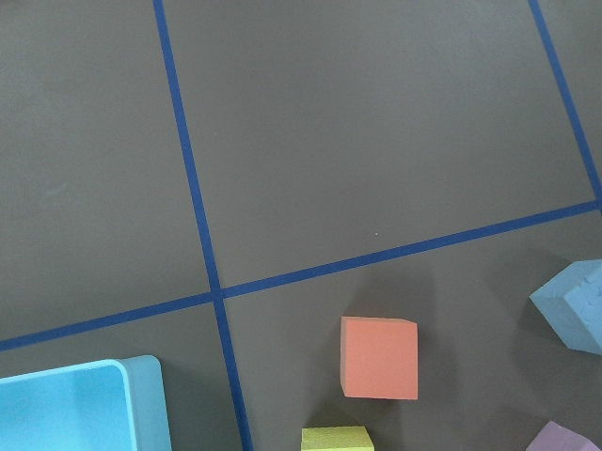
The spot at (x=215, y=135) to the spot at (x=97, y=110), how far? Give it in centimetres. Roughly is fine.
Answer:
13
If I drew a straight line from the spot at (x=251, y=294) to the spot at (x=304, y=82), how long would it be? Give it in centimetres. Roughly is fine.
Answer:
23
Need depth of the spot at (x=363, y=163) from the camera. Give it in centimetres. Roughly is fine.
Answer:
45
Need depth of the spot at (x=304, y=82) from the camera. Give it in centimetres. Roughly is fine.
Answer:
46
Need depth of the spot at (x=308, y=346) from the camera. Give it in centimetres. Roughly is fine.
Answer:
42
Estimate, in the real 3D scene, the distance from the spot at (x=308, y=346) to the spot at (x=363, y=163). Give it in centimetres. Roughly is fine.
Answer:
19
How far is the spot at (x=251, y=294) from me, looking through this camera? Give it in centimetres. Roughly is fine.
Answer:
43
Compute the depth of the spot at (x=311, y=346) in camera coordinates. Give it in centimetres. Roughly is fine.
Answer:
42
